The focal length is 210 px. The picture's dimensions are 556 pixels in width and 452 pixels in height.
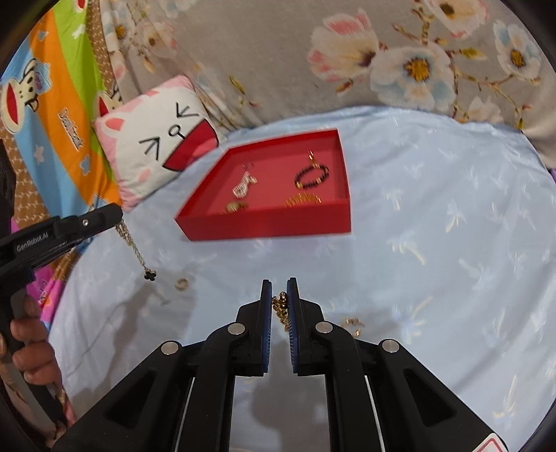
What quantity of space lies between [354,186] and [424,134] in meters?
0.225

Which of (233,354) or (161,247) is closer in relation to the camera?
(233,354)

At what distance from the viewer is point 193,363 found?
0.064 metres

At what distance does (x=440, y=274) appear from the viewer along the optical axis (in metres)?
0.177

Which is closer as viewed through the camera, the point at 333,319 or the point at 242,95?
the point at 333,319

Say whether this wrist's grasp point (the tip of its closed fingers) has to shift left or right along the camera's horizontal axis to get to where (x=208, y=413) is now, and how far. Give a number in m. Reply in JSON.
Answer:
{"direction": "left", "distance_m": 0.020}

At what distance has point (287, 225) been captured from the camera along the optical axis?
25.8 centimetres

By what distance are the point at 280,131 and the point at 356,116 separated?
0.201 metres

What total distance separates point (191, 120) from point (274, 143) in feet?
0.960

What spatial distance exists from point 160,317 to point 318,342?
23.7 cm

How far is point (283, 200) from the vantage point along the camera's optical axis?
0.334 meters

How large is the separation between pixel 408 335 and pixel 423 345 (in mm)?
18

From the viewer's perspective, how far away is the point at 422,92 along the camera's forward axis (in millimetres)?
349

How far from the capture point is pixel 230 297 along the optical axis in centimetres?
23.0

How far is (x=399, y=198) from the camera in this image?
0.885 ft

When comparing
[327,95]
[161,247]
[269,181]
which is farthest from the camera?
[327,95]

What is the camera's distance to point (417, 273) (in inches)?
7.42

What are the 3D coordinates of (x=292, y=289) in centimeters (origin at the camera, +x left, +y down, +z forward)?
(-0.7, 2.9, 10.9)

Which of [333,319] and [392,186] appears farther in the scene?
[392,186]

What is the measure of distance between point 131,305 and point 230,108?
0.599 metres

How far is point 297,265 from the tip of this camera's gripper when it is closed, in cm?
11.3

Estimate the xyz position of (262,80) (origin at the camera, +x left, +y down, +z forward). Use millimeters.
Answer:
(44, -414, 472)

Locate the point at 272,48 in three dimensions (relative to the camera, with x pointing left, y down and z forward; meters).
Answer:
(0.017, -0.453, 0.381)

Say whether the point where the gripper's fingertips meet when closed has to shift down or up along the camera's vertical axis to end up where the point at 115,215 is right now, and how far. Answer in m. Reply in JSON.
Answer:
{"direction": "up", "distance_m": 0.052}

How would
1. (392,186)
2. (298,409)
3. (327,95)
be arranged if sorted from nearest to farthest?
(298,409)
(392,186)
(327,95)

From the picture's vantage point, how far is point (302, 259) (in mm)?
244

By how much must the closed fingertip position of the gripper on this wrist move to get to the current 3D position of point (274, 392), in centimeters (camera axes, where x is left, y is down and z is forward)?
(0.5, 9.8, 1.8)
